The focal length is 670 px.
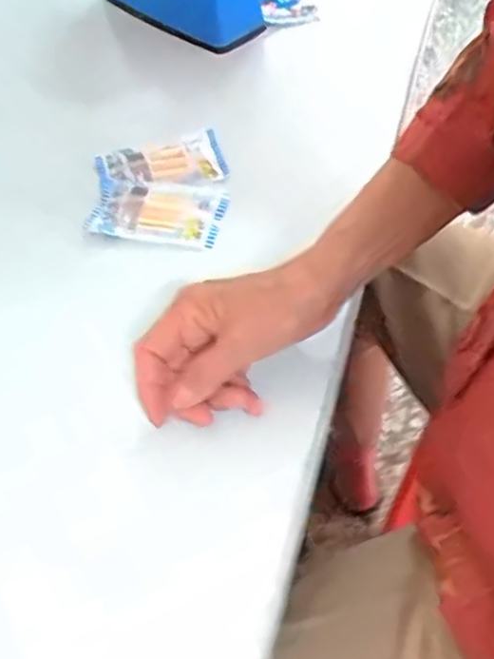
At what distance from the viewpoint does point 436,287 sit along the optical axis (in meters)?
0.600

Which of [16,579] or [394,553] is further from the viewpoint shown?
[16,579]

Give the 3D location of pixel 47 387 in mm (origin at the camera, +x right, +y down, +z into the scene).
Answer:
(-213, 61, 745)

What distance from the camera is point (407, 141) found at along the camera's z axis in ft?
1.293

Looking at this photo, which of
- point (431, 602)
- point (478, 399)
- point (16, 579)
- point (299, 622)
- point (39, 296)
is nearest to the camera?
point (478, 399)

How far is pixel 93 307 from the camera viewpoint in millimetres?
1032

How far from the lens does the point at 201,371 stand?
38.9 centimetres

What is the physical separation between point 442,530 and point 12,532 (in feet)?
1.346

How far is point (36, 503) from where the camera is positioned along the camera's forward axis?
2.222 ft

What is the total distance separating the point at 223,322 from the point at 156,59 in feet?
2.499

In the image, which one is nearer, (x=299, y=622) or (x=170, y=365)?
(x=170, y=365)

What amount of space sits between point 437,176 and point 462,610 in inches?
10.22

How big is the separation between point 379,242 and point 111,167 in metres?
0.270

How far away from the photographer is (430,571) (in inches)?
16.67

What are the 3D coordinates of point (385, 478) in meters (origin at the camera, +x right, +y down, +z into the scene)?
(0.223, 0.239, 1.080)

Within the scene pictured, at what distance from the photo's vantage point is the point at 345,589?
1.510 ft

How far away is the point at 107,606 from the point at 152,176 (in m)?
0.413

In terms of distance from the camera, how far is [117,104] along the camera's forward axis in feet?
3.429

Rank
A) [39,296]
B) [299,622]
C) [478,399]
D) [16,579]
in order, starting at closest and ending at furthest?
1. [478,399]
2. [299,622]
3. [16,579]
4. [39,296]

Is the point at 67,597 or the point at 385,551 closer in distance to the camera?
the point at 385,551

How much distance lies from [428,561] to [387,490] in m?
0.644

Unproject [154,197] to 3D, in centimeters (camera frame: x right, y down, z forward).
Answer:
(-7.3, -10.6, 54.2)

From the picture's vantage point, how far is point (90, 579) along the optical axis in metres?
0.678
